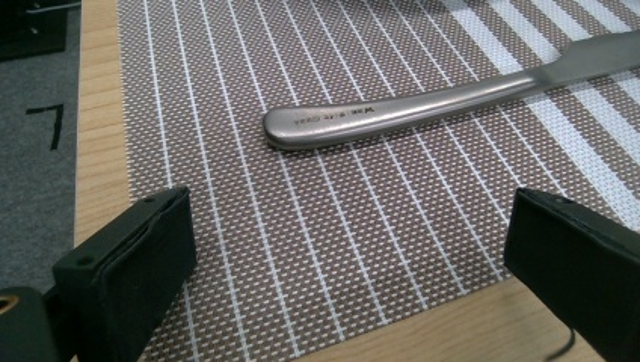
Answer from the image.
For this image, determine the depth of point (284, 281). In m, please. About 0.097 meters.
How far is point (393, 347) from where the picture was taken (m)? About 0.089 meters.
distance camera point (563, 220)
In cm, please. About 6.9 centimeters.
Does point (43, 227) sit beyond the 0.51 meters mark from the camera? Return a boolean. True
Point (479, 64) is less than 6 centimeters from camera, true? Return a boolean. False
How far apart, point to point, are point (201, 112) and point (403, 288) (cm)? About 9.6 centimeters.
